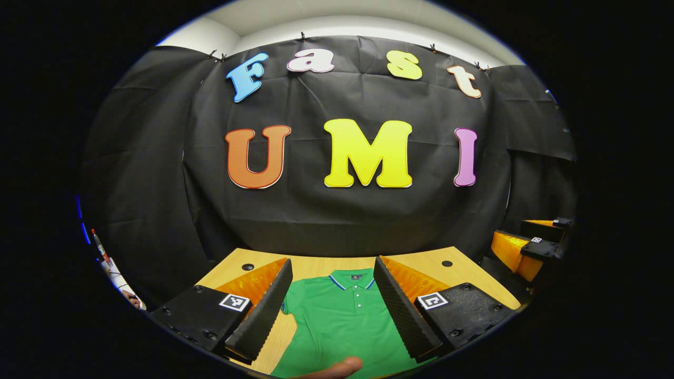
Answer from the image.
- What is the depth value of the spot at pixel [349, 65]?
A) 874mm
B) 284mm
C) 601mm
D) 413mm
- C
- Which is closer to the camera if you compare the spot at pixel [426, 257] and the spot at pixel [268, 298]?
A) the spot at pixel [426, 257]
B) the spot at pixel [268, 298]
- B
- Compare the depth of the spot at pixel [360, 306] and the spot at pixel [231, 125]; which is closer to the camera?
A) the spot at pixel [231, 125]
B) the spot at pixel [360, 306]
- B
